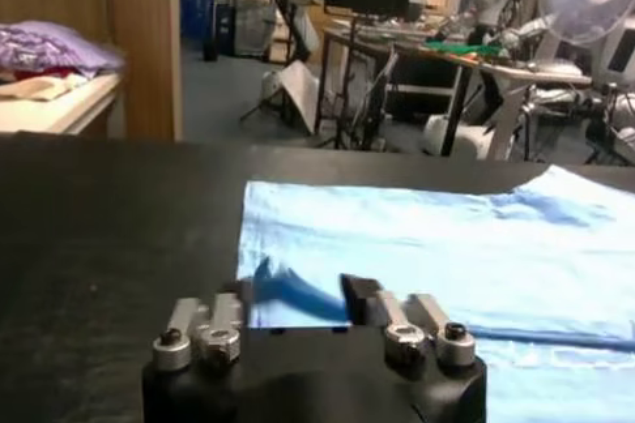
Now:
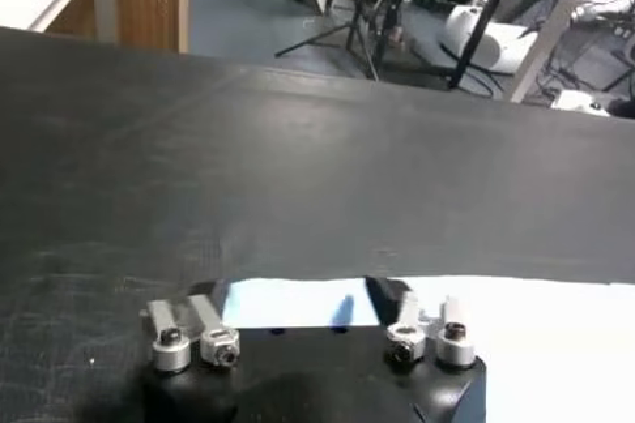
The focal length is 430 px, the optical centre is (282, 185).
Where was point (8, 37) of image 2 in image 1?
[49, 139]
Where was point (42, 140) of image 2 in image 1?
[66, 191]
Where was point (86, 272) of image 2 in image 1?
[93, 254]
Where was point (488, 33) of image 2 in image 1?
[460, 134]
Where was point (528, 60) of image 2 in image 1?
[492, 151]
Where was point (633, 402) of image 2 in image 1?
[478, 312]
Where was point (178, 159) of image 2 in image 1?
[160, 198]
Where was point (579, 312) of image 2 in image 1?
[451, 269]
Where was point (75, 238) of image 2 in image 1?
[86, 239]
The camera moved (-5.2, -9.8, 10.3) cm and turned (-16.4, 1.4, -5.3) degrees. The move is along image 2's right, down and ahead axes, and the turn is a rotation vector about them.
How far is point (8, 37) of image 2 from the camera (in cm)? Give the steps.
Same point in image 1: (49, 139)
Lens distortion: small
Corrected for the turn = (49, 139) rotated by (16.4, -1.4, 5.3) degrees = (26, -20)
Parallax in y = -20 − 37 = -57 px
Pixels from centre = -20 − 185 = -205 px
Depth = (focal length × move down − pixels from centre × move ahead) ÷ parallax = (430 × (-9.8) − (-205) × 10.3) ÷ (-57) = (-4214 − (-2111.5)) ÷ (-57) = -2102.5 ÷ (-57) = 36.9 cm
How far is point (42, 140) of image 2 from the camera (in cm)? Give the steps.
Same point in image 1: (66, 191)
Lens distortion: small
Corrected for the turn = (66, 191) rotated by (16.4, -1.4, 5.3) degrees = (49, 42)
Parallax in y = 42 − 140 = -98 px
Pixels from centre = 42 − 185 = -143 px
Depth = (focal length × move down − pixels from centre × move ahead) ÷ parallax = (430 × (-9.8) − (-143) × 10.3) ÷ (-98) = (-4214 − (-1472.9)) ÷ (-98) = -2741.1 ÷ (-98) = 28.0 cm
